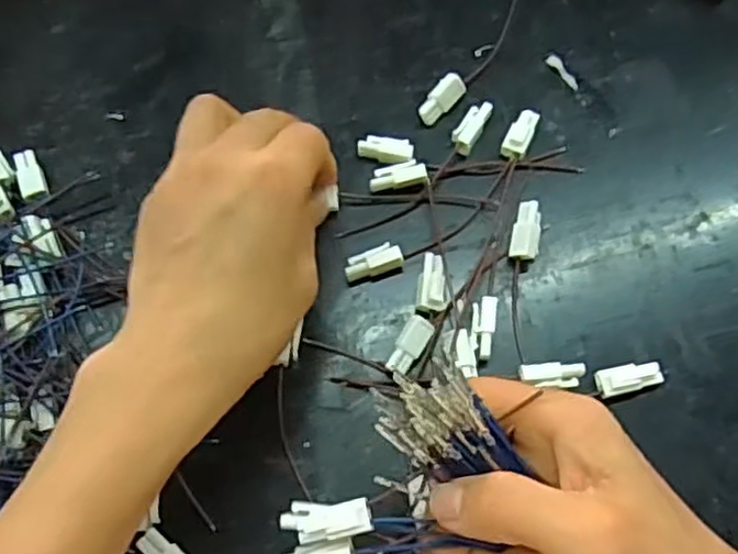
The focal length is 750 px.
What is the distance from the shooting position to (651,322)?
0.315 metres

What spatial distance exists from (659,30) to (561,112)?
0.071 metres

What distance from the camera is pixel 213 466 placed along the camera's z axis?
298 mm

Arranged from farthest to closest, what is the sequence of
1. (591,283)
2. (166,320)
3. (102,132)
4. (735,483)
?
1. (102,132)
2. (591,283)
3. (735,483)
4. (166,320)

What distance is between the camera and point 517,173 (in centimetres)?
34.4

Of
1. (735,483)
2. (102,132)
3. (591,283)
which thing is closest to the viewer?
(735,483)

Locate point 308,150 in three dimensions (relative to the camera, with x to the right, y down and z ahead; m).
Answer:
(-0.023, -0.047, 0.278)

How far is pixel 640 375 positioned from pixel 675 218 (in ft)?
0.258

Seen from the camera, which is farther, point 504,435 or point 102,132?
point 102,132

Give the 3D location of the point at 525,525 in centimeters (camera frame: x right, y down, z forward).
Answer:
(4.5, 7.1, 21.6)

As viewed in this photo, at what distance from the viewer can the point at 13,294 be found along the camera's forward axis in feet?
1.048

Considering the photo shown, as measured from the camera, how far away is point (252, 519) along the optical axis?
0.293 m

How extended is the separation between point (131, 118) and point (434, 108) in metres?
0.148

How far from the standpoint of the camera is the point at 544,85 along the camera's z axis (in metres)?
0.362

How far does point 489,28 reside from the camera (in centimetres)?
37.6

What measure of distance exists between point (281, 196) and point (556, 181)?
0.471 ft

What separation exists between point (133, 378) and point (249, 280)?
4.8 cm

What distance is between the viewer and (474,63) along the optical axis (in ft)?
1.209

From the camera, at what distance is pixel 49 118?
36.5 centimetres

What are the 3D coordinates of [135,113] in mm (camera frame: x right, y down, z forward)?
(-115, -80, 368)

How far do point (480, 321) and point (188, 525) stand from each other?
0.141m

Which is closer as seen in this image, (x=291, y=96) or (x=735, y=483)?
(x=735, y=483)

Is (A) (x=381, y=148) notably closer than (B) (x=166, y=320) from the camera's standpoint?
No
